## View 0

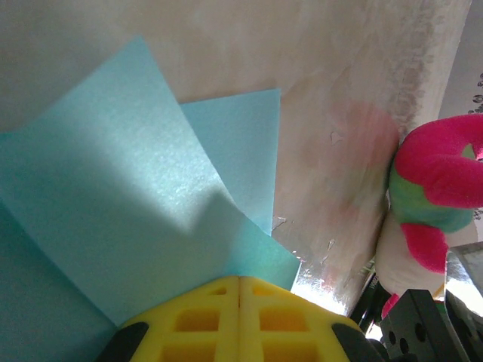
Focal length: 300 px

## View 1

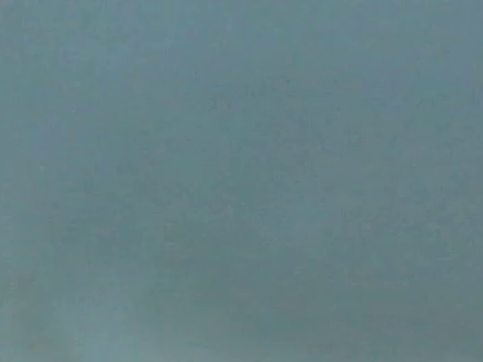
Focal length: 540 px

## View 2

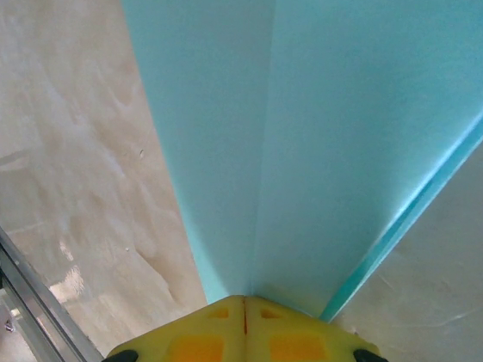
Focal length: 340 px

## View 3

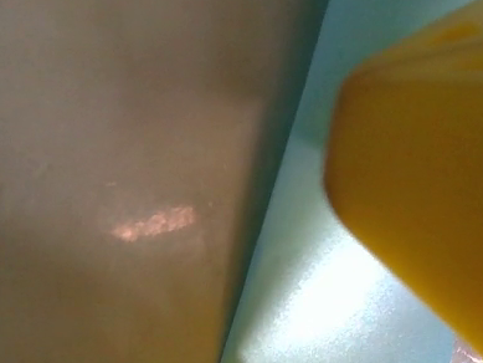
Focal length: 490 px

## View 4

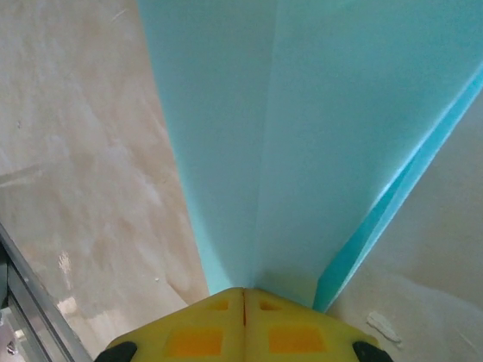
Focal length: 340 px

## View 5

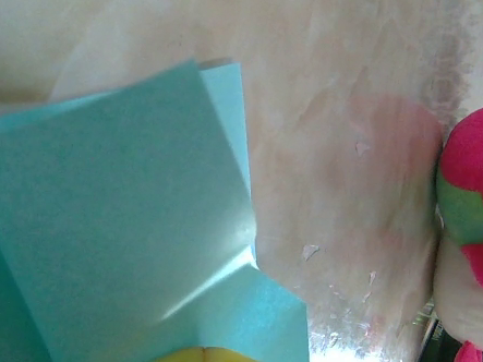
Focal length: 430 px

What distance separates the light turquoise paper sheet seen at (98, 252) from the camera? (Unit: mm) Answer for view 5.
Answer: 67 mm
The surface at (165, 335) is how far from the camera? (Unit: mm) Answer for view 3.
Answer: 69 mm
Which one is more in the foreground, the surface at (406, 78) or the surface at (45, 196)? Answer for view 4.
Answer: the surface at (406, 78)
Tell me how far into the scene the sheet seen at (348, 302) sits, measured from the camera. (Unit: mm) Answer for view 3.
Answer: 101 mm
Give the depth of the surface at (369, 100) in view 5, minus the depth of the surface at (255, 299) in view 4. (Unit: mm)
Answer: 94 mm
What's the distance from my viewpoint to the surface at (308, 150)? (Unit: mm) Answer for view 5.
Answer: 135 mm
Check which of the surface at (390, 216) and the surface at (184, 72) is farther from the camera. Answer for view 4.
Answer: the surface at (184, 72)
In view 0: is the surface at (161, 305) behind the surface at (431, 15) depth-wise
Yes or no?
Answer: no
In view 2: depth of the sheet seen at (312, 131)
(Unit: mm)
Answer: 70 mm
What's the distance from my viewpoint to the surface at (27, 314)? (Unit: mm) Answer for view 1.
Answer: 119 mm
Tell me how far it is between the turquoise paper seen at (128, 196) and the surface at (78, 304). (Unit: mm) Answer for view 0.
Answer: 23 mm
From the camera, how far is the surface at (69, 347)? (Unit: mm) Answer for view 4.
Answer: 195 mm
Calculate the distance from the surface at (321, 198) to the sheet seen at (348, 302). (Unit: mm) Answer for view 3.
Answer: 29 mm
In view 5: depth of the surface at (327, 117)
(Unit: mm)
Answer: 144 mm
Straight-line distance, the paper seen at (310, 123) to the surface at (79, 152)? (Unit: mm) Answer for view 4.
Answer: 116 mm
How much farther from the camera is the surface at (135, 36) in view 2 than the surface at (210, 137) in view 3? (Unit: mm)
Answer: 35 mm
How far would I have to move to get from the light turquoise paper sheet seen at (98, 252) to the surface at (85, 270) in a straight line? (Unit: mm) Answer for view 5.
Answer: 3 mm
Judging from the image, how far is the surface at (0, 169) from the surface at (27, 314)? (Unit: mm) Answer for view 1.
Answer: 31 mm
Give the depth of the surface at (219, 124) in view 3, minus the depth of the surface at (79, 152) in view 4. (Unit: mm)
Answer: -85 mm
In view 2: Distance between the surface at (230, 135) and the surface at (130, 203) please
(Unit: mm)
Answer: 56 mm
